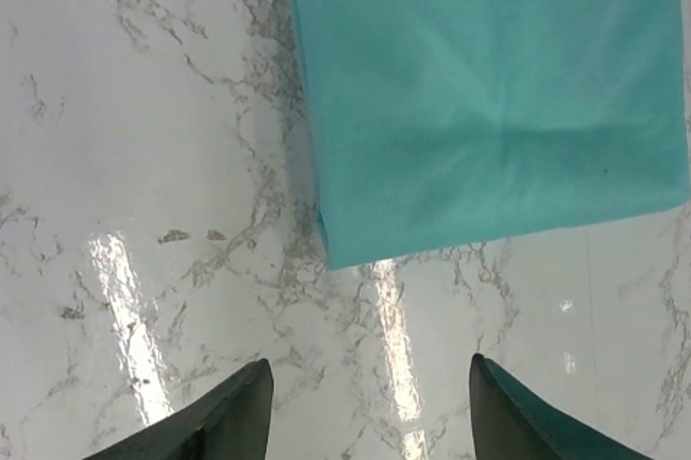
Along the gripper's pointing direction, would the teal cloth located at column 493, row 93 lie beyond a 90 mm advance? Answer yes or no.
Yes
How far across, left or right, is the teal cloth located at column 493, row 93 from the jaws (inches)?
2.5 in right
